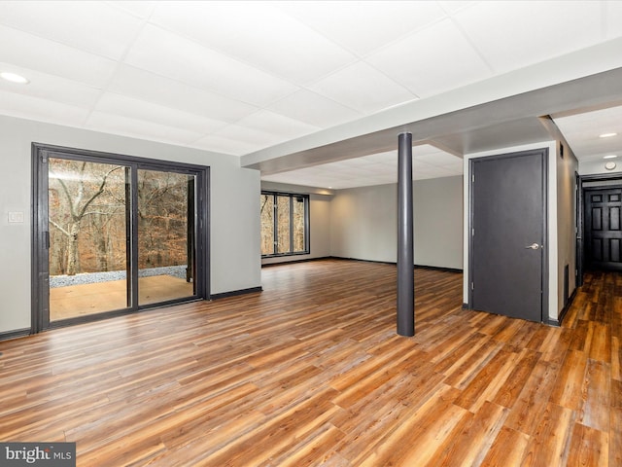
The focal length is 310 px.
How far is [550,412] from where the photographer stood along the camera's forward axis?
217cm

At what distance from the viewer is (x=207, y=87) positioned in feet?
9.11

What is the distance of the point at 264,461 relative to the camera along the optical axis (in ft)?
5.67

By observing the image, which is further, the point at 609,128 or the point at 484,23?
the point at 609,128

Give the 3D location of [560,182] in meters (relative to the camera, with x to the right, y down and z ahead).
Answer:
(3.30, -0.67, 4.14)

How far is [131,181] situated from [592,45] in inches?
199

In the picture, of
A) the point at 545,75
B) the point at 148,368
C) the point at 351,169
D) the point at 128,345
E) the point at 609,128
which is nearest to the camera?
the point at 545,75

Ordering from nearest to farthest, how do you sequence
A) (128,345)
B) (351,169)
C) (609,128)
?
(128,345) → (609,128) → (351,169)

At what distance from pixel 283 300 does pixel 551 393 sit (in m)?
3.74

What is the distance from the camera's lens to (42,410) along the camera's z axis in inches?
86.7

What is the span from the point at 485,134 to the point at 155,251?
15.8 ft

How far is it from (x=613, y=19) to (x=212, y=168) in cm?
484

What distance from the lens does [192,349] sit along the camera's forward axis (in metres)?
3.24

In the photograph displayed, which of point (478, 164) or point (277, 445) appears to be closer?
point (277, 445)

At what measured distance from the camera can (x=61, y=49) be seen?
85.9 inches

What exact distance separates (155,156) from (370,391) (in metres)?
4.25

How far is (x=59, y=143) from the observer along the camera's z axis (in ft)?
12.5

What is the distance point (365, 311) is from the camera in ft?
15.0

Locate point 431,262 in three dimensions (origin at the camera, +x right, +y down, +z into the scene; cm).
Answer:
(340, 80, 879)

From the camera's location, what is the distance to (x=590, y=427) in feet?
6.58

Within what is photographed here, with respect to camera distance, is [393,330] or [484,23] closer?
[484,23]

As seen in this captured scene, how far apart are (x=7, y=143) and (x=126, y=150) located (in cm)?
120

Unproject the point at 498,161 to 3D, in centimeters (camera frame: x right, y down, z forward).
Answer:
(263, -100, 440)
